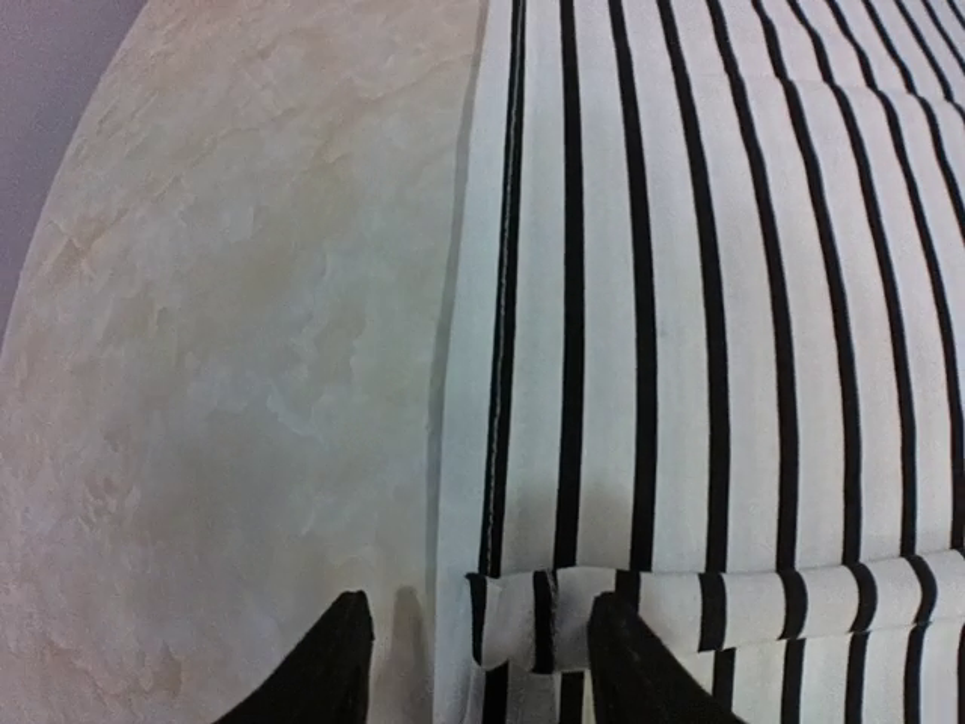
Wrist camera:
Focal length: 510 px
To get the tool pointing straight at the soft black-and-white striped garment near (704, 377), which way do I go and by how much? -> Move the gripper 0.057 metres to the right and 0.030 metres up.
Robot, how far forward along the approach axis is the soft black-and-white striped garment near (704, 377) from your fingertips? -> Roughly 0.046 metres ahead of the tips.
